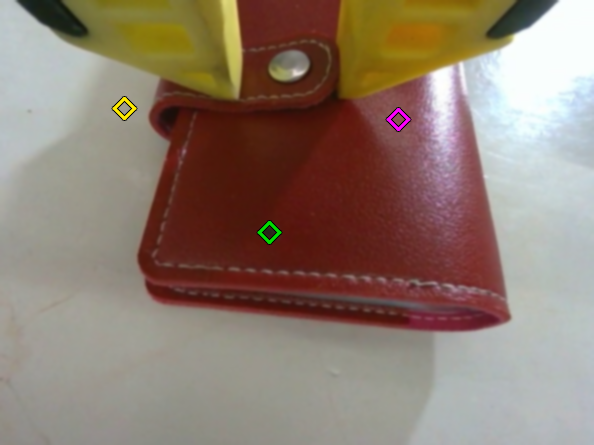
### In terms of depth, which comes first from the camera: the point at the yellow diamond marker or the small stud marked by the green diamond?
The small stud marked by the green diamond is the nearer one.

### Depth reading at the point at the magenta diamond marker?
It's 8.6 centimeters away.

